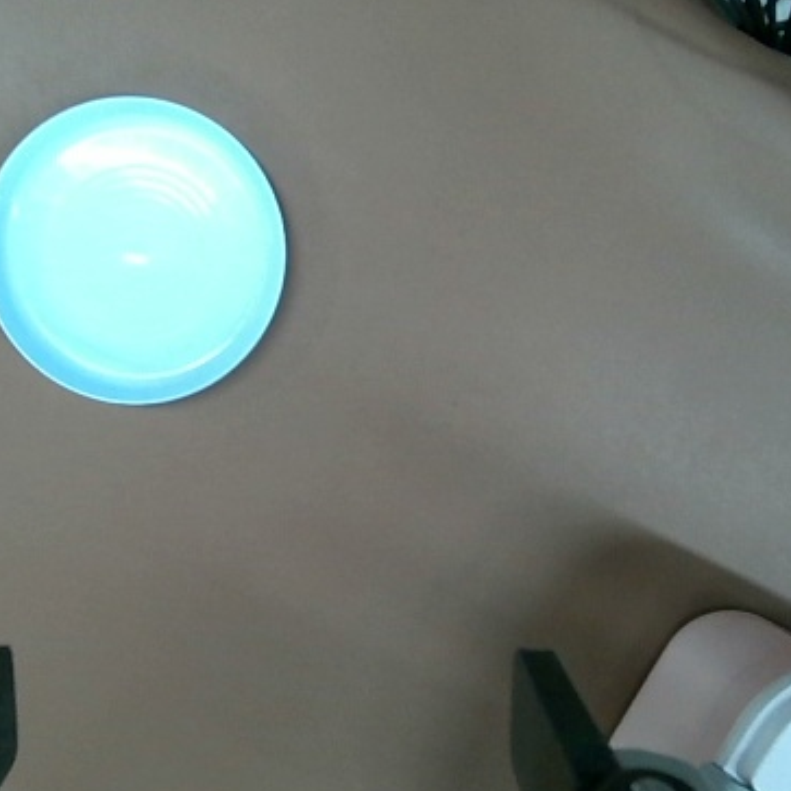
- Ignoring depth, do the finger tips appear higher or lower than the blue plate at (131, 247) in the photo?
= lower
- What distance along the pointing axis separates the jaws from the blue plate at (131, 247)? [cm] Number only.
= 37.4
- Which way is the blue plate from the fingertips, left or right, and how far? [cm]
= left: 10.6
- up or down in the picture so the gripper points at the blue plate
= up
